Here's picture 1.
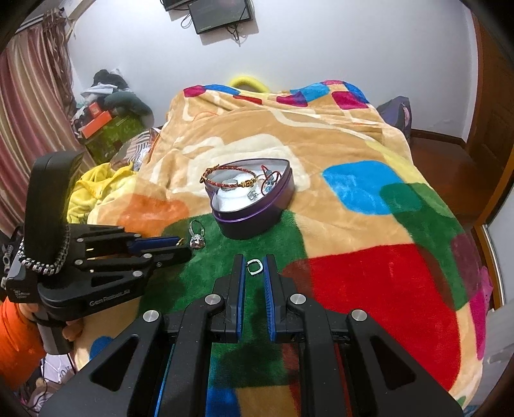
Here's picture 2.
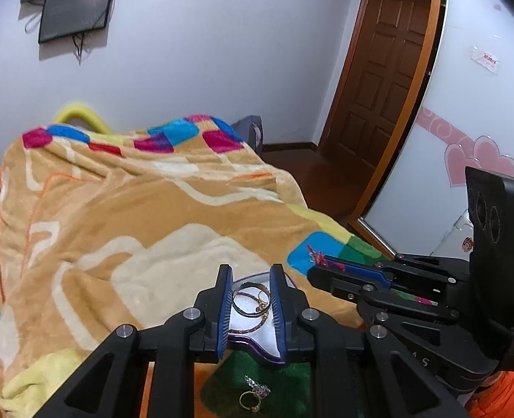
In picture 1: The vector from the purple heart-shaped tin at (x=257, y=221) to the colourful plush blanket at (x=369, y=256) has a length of 10 centimetres.
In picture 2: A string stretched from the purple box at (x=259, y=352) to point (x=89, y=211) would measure 29 centimetres.
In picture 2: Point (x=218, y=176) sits 54 centimetres from the camera.
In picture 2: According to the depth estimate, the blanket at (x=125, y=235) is 25 centimetres from the camera.
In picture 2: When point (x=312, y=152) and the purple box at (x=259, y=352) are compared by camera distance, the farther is point (x=312, y=152).
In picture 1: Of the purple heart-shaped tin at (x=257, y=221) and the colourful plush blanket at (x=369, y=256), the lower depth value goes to the colourful plush blanket.
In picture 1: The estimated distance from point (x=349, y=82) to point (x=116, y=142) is 169 centimetres.
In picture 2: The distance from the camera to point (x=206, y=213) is 33 centimetres.
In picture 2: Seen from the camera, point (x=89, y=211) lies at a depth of 26 centimetres.
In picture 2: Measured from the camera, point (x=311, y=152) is 224 centimetres away.
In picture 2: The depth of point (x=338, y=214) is 148 centimetres.
